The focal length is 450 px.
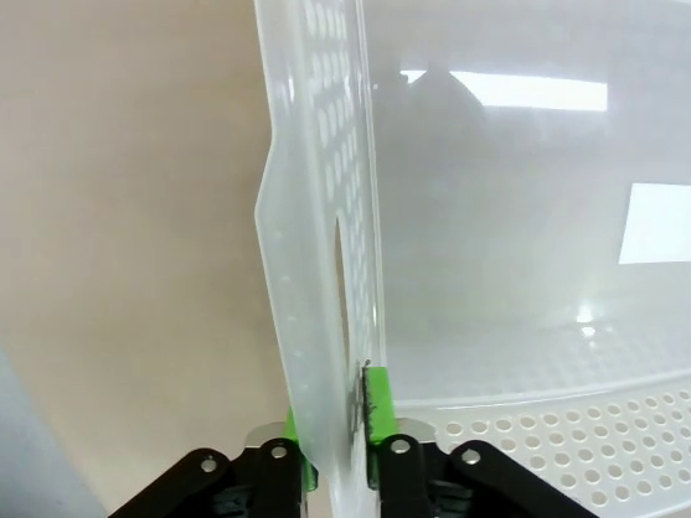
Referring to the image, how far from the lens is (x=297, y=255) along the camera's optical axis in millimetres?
95

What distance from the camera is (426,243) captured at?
0.168 meters

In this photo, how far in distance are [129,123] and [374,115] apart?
9.3 cm

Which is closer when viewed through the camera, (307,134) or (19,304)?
(307,134)

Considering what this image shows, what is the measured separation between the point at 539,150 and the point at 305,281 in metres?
0.103

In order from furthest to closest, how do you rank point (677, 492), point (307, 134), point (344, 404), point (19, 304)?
point (19, 304) > point (677, 492) > point (344, 404) > point (307, 134)

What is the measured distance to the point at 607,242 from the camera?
16.1cm

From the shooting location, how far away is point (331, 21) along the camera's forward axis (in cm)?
10.6

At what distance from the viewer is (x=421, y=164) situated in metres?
0.155

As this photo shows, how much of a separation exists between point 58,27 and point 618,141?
0.221 metres

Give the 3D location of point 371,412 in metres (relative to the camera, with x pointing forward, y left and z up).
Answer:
(0.116, -0.007, -0.041)

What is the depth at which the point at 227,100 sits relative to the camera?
0.149 meters

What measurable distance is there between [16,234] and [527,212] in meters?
0.232

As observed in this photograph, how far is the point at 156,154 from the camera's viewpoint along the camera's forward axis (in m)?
0.159

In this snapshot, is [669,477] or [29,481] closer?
[669,477]

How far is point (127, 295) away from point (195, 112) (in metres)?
0.093

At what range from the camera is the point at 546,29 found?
0.129 metres

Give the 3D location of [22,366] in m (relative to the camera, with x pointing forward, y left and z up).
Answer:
(0.222, 0.199, -0.066)

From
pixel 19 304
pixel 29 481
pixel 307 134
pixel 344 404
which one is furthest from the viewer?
pixel 29 481

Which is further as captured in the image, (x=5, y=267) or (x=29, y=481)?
(x=29, y=481)

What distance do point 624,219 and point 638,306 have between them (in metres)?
0.046

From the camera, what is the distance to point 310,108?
0.086m

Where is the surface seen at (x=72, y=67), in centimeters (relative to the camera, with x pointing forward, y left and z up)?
(14.4, 10.7, 7.7)
